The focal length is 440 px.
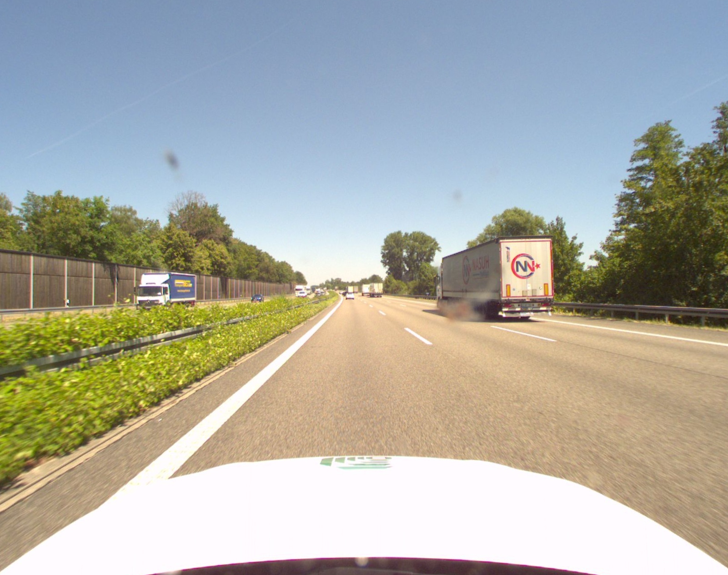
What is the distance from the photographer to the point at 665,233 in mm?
23018

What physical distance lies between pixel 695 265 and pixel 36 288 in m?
42.5

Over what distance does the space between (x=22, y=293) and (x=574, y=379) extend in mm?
37710

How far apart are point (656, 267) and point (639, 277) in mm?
1253

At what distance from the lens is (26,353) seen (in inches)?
211

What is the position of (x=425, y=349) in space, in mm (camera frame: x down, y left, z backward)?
(1625, -1588, -11643)

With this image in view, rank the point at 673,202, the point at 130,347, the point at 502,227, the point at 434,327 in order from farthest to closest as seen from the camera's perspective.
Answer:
1. the point at 502,227
2. the point at 673,202
3. the point at 434,327
4. the point at 130,347

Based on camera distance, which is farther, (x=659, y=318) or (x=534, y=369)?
(x=659, y=318)

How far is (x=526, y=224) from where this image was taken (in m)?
71.8

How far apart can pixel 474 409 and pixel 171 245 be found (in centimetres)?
6847

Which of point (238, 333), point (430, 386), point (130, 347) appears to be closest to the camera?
point (430, 386)

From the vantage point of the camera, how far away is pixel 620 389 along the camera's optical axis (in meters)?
6.72

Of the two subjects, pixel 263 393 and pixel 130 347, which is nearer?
pixel 263 393

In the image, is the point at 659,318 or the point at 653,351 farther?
the point at 659,318

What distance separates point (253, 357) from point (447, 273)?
24276mm

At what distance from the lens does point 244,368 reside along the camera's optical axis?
9.05m

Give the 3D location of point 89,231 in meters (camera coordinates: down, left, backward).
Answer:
(-5.24, 26.20, -41.14)

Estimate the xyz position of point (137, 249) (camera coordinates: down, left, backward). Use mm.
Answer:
(-4593, 28181, -53679)

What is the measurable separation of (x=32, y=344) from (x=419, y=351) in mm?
8137

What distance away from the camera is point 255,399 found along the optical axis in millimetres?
6318

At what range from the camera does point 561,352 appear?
35.5 feet

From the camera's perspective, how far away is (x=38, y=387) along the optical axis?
508 cm

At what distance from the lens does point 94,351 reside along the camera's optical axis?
22.4 feet
